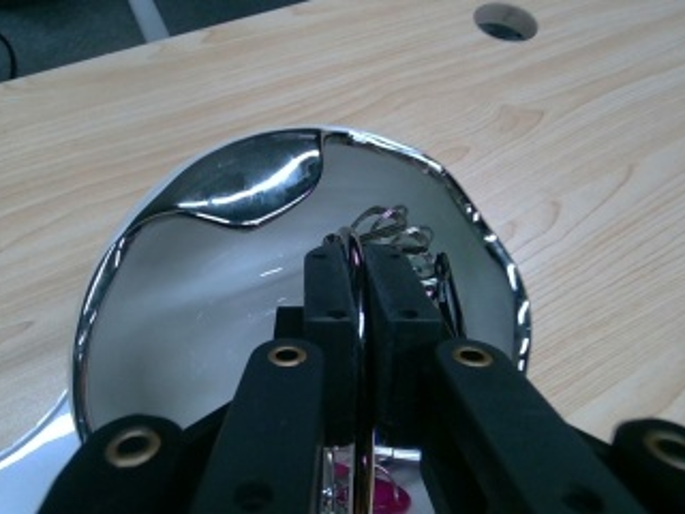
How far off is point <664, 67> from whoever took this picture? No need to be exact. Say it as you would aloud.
Fourteen inches
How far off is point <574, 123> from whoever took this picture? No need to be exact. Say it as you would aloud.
Thirteen inches
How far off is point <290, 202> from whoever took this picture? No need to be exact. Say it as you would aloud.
Five inches
